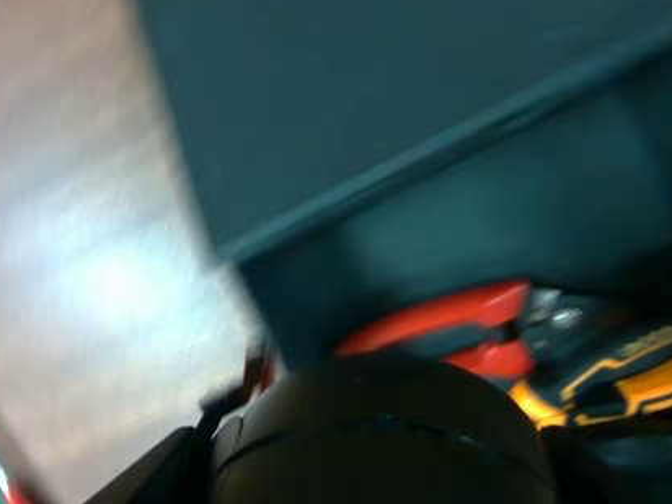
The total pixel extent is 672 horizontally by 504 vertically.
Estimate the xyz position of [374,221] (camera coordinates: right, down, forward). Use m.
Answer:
(0.020, -0.016, 0.274)

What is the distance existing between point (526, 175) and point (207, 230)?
0.512ft

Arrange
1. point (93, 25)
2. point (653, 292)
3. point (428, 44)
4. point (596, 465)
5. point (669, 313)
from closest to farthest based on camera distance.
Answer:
point (596, 465), point (428, 44), point (669, 313), point (653, 292), point (93, 25)

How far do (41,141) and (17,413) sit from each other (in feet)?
0.515

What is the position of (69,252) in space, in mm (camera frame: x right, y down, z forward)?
(-147, 0, 303)

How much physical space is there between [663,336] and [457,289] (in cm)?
9.7

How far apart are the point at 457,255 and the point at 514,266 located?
0.098 feet

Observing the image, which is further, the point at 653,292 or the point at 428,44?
the point at 653,292

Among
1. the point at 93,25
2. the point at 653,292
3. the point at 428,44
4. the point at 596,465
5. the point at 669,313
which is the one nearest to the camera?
the point at 596,465

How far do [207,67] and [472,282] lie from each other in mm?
162

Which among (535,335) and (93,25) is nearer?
(535,335)

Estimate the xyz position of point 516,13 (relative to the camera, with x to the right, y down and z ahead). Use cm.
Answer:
(6.7, -8.8, 19.3)

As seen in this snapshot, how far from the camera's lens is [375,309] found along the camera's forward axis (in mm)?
278

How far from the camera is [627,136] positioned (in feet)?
0.823

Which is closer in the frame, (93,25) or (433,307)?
(433,307)

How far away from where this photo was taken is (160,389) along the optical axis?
0.990 feet

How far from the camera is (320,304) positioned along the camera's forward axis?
0.281 m

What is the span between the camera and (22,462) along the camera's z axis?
1.047ft

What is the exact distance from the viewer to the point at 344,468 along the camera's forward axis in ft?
0.208

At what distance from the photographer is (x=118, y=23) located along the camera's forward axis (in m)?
0.287

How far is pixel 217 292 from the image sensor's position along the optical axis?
29.2 centimetres

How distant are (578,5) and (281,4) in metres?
0.123

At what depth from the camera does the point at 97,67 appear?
0.291 m
